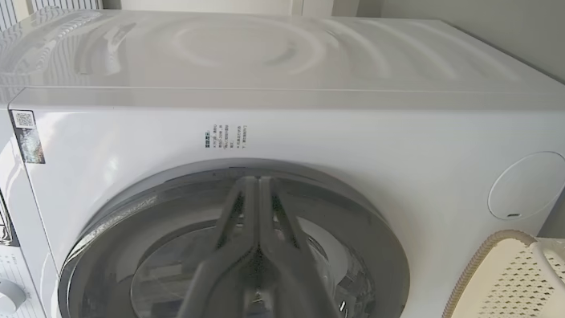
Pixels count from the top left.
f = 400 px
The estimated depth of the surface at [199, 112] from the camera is forty-two centimetres.
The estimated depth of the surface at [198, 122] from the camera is forty-three centimetres.
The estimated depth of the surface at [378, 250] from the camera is fifty-one centimetres.
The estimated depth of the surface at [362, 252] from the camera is fifty-one centimetres.
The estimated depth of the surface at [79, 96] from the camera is forty-two centimetres.
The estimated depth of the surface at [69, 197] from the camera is forty-five centimetres.
